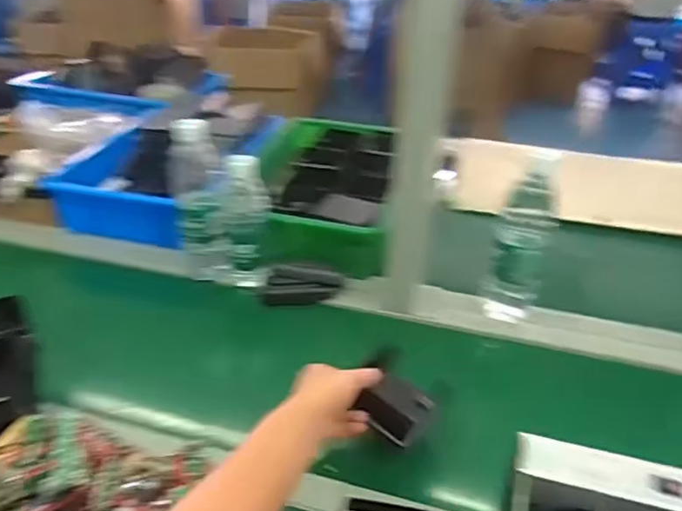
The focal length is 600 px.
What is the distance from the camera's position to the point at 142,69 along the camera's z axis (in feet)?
5.231

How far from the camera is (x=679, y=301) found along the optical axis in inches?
42.35

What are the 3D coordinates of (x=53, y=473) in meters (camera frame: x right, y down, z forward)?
(-0.245, 0.185, 0.481)

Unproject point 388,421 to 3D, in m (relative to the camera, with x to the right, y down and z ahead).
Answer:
(0.047, 0.167, 0.586)

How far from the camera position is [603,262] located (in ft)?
3.910

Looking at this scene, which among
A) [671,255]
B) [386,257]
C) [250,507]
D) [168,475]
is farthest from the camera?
[671,255]

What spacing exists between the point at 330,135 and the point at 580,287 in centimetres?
60.7

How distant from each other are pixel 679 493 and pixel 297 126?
3.091ft

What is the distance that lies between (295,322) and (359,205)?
0.232 m

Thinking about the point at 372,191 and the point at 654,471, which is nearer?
the point at 654,471

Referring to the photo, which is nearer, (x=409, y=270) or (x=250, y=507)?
(x=250, y=507)

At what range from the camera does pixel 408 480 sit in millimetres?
818

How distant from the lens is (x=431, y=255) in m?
0.876

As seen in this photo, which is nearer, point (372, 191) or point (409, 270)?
point (409, 270)

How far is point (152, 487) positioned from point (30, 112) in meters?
1.060

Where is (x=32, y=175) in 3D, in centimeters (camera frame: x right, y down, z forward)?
(-52.4, -13.4, 102.0)

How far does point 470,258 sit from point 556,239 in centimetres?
51.7

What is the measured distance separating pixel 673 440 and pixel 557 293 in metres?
0.415

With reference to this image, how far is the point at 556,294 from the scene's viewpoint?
1.296 meters

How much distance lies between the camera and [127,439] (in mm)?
557

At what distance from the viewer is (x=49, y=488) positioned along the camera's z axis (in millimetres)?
474

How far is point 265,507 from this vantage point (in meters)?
0.417

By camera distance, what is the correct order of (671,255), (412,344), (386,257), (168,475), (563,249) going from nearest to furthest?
(168,475)
(386,257)
(412,344)
(671,255)
(563,249)
